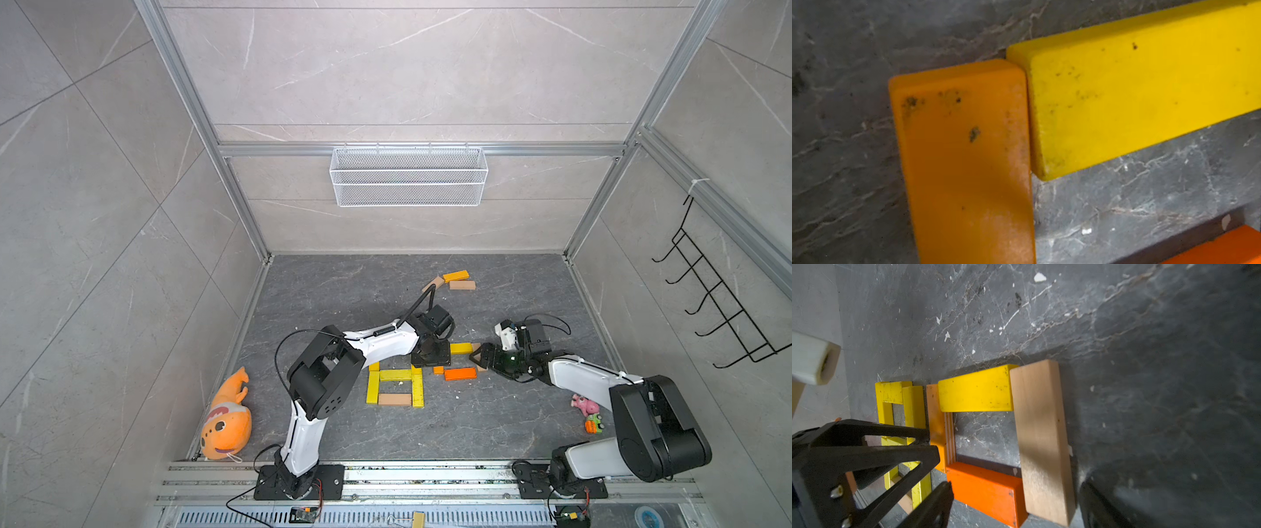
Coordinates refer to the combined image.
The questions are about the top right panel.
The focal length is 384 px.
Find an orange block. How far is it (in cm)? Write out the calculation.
Position in the image: (972, 217)
Edge pixels: (918, 249), (1034, 230)
Apparent size = sqrt((1034 - 918)^2 + (249 - 230)^2) = 118 px
Physical size ≈ 2.7 cm
Distance from the camera = focal length * physical size / apparent size = 384 * 2.7 / 118 = 8.8 cm
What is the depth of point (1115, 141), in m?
0.095
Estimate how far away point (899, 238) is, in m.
0.098
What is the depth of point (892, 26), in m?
0.084
